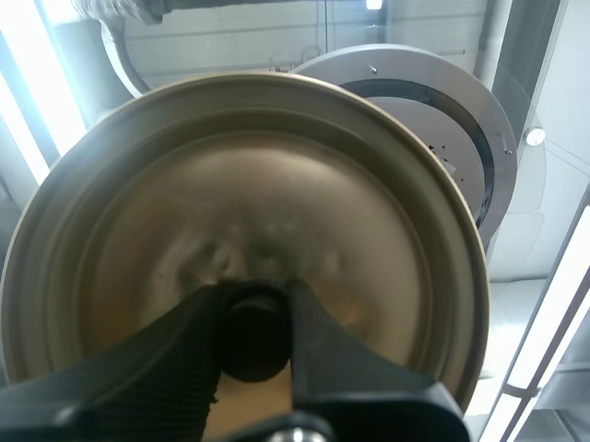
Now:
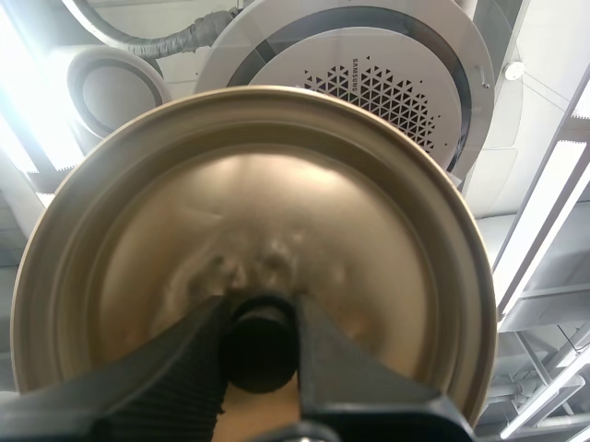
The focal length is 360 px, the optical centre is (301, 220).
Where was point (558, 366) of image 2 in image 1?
out of view
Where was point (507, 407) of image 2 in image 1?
out of view
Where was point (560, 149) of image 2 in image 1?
[588, 214]
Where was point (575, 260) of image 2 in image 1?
out of view
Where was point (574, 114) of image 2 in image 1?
out of view
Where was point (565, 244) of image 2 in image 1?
out of view
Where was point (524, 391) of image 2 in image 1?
out of view
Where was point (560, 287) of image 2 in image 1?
out of view
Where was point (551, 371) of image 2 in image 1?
out of view
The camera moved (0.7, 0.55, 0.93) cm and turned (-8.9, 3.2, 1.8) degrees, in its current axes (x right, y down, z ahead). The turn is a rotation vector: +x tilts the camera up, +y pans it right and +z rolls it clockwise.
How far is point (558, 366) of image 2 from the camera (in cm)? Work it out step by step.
Match in image 1: out of view, so can't triangulate
Depth: about 250.7 cm
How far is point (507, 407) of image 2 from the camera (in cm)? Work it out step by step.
Match in image 1: out of view, so can't triangulate
Depth: about 307.5 cm
